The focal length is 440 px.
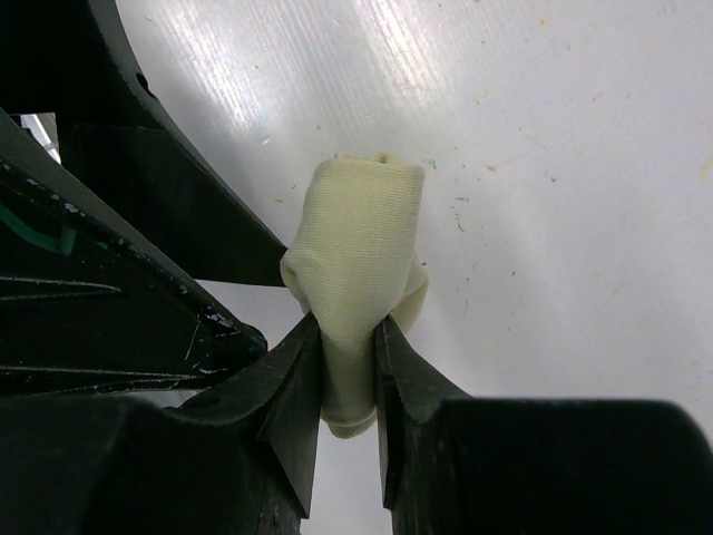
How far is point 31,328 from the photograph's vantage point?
0.296 ft

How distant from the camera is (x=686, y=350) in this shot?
0.305 meters

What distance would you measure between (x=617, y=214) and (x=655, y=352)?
0.341ft

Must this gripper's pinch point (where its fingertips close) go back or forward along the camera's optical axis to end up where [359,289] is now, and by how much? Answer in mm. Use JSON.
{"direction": "back", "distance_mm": 34}

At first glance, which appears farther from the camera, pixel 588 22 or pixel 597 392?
pixel 597 392

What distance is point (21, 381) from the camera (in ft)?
0.311

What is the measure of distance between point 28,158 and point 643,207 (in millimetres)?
323

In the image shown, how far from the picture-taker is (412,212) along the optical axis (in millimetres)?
116

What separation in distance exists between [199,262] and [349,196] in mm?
71

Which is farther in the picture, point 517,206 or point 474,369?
point 474,369

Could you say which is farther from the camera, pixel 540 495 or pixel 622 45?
pixel 622 45

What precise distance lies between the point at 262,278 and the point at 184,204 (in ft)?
0.119

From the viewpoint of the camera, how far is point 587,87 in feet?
0.904

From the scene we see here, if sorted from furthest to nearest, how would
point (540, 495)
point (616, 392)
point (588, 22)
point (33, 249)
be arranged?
point (616, 392)
point (588, 22)
point (33, 249)
point (540, 495)

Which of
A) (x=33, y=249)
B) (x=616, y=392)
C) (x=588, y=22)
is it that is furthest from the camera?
(x=616, y=392)

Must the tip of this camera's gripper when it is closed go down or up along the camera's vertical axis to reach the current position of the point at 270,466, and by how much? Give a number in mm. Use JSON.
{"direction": "down", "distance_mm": 17}

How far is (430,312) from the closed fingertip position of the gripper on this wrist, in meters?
0.170

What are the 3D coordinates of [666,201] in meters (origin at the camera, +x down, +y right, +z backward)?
(-0.042, 0.199, -0.286)

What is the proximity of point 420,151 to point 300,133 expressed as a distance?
8.1 cm

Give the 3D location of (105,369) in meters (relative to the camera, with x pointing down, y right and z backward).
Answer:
(0.023, -0.058, -0.097)

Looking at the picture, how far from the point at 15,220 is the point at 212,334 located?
44 millimetres

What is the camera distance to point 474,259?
11.88 inches

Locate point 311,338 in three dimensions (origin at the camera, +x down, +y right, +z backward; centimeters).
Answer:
(2.0, -1.5, -12.1)

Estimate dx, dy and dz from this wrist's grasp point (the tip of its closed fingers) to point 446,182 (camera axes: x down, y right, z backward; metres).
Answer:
(-0.074, 0.059, -0.144)

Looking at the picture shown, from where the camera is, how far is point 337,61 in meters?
0.282

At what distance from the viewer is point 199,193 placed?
0.146 m

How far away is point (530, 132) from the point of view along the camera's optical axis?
283 millimetres
